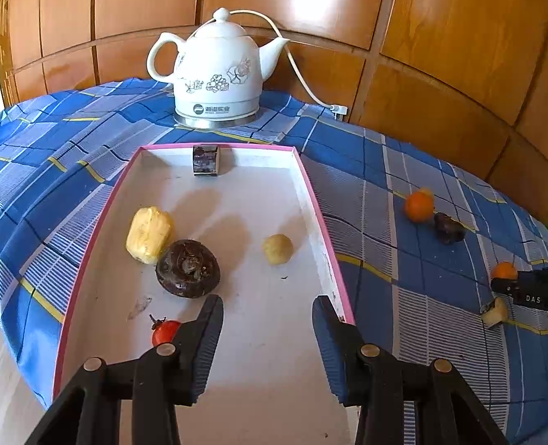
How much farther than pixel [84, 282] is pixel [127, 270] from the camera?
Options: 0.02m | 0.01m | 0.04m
0.04m
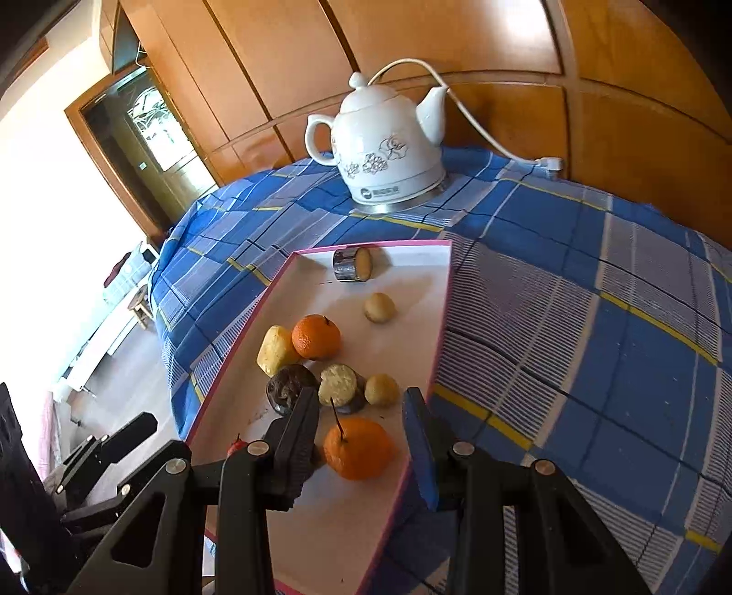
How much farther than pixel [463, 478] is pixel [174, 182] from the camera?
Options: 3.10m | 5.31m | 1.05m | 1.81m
3.10m
